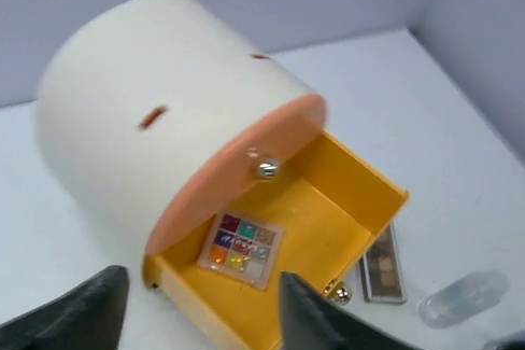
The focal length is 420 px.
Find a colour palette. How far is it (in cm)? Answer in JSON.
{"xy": [239, 247], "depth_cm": 41.9}
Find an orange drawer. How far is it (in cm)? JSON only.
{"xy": [325, 199], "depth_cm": 46.8}
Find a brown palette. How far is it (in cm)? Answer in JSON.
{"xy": [381, 274], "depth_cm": 54.2}
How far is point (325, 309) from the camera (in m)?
0.103
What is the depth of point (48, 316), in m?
0.097
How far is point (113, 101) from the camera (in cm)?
31.9
